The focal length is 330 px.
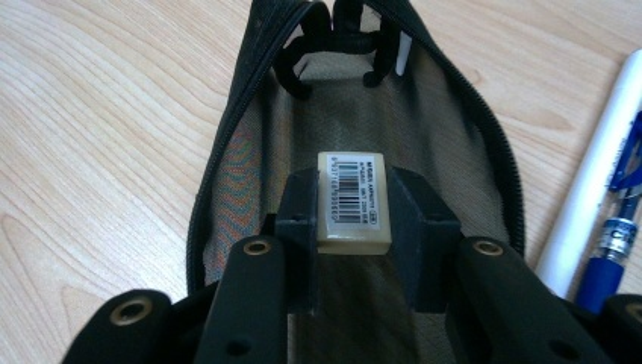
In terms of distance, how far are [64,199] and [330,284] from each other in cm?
15.2

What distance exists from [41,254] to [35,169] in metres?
0.05

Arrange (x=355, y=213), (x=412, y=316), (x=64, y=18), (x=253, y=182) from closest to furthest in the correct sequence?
(x=355, y=213), (x=412, y=316), (x=253, y=182), (x=64, y=18)

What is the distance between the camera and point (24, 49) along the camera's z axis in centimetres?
21.9

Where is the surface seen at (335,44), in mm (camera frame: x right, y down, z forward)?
(7, -68, 164)

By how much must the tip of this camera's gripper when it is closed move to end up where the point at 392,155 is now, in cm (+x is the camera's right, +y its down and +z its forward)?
(2.9, -2.0, 5.9)

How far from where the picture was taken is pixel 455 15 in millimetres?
199

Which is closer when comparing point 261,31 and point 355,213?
point 355,213

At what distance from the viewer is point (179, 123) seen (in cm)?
18.9

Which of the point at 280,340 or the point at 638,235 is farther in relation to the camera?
the point at 638,235

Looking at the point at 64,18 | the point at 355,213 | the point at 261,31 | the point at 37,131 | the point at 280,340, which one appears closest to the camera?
the point at 280,340

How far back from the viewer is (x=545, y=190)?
0.521 ft

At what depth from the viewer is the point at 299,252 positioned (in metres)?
0.08

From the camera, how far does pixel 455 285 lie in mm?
74

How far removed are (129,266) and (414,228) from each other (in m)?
0.15

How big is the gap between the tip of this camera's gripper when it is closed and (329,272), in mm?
55

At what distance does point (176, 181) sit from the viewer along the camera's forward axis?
0.18 metres

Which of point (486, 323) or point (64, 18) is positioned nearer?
point (486, 323)

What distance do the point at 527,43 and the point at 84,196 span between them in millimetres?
264

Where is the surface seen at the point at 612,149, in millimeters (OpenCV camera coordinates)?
(135, -15, 151)

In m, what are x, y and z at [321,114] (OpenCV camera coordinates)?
(0.001, -0.037, 0.183)

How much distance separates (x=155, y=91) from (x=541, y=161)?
218 mm

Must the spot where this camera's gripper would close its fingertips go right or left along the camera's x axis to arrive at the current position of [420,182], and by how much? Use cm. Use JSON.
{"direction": "right", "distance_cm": 1.9}

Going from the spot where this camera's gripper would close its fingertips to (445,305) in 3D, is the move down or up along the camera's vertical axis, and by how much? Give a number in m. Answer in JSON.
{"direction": "down", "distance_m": 0.023}

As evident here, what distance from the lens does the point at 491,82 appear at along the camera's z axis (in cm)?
18.1

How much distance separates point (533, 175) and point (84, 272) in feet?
0.75

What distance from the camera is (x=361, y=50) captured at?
6.44 inches
